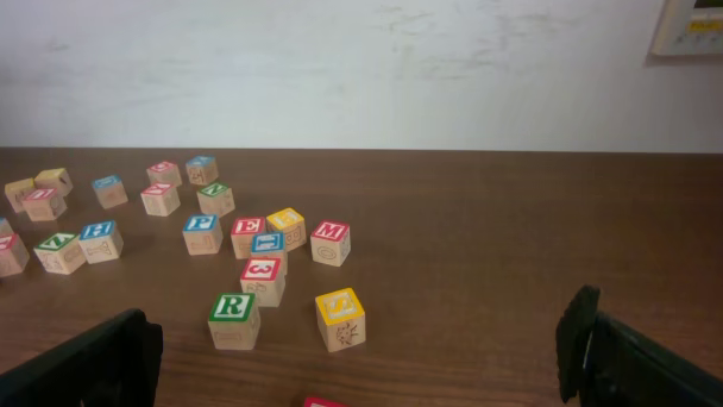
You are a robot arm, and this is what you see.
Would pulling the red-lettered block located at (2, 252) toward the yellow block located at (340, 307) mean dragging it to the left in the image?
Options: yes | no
no

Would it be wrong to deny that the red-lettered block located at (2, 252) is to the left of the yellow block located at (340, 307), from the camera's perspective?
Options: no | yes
yes

